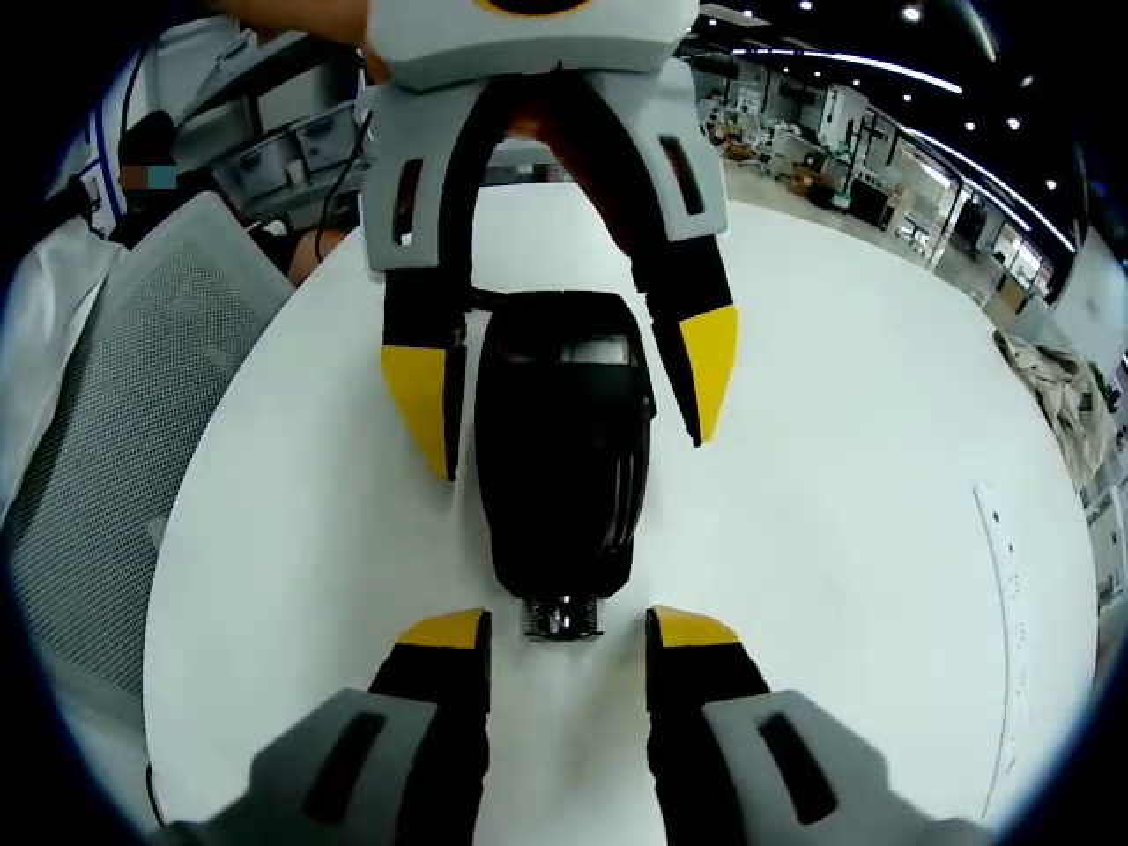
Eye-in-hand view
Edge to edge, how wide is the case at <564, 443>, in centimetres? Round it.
about 4 cm

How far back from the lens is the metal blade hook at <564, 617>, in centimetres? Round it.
about 11 cm

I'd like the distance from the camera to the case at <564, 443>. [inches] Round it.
about 3 in

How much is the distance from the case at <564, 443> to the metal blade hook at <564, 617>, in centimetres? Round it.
about 6 cm

